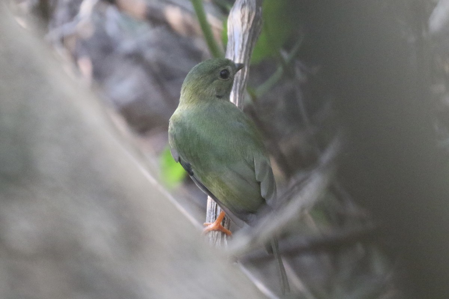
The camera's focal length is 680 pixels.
Tell me the width of the green bird in the real world. (in cm) A rough figure will do. Use a full sentence.
The width across the green bird works out to 4 cm.
Please tell me whether the green bird or the green leaf at pixel x=170, y=170 is farther from the camera. Use a full sentence.
Between the green bird and the green leaf at pixel x=170, y=170, the greater distance from the camera belongs to the green leaf.
Longest visible extent of the green bird, in cm? A rough figure will do. Use a full sentence.
Measured along its longest side, the green bird is about 12 cm.
